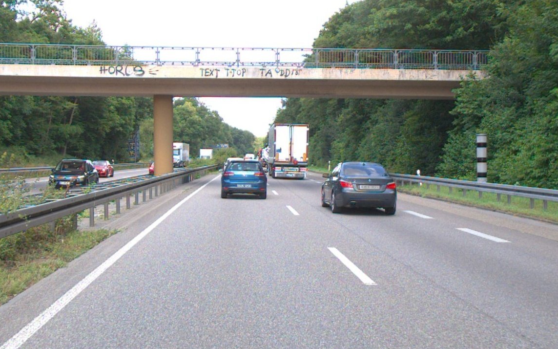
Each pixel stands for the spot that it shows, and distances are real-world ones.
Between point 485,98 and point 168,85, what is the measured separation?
1652 centimetres

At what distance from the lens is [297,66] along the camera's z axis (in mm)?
41723

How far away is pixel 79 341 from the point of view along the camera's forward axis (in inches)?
253

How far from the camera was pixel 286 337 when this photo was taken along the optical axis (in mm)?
6859

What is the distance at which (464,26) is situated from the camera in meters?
47.9

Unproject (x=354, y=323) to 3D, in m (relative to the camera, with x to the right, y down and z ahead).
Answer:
(0.71, 1.34, 7.55)

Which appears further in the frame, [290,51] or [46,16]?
[46,16]

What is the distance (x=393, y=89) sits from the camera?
144 ft

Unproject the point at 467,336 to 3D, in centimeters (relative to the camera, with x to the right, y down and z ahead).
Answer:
(165, 134, 699)

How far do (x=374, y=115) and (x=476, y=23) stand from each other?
27109 millimetres

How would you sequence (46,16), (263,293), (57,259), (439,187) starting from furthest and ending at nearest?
(46,16), (439,187), (57,259), (263,293)

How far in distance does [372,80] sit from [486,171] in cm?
1046

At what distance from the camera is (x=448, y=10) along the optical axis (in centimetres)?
4825

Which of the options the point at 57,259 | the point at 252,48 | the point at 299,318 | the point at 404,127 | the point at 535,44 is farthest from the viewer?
the point at 404,127

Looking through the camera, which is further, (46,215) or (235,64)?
(235,64)

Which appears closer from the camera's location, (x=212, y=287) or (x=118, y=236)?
(x=212, y=287)

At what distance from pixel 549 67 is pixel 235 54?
53.7 ft

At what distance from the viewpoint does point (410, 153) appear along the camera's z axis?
52.4m

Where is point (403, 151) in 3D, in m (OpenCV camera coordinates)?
(8.59, -1.52, 54.96)

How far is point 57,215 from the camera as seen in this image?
41.6ft

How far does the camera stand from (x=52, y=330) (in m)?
6.85

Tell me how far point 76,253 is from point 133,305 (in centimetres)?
419

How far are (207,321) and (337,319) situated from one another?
126 cm
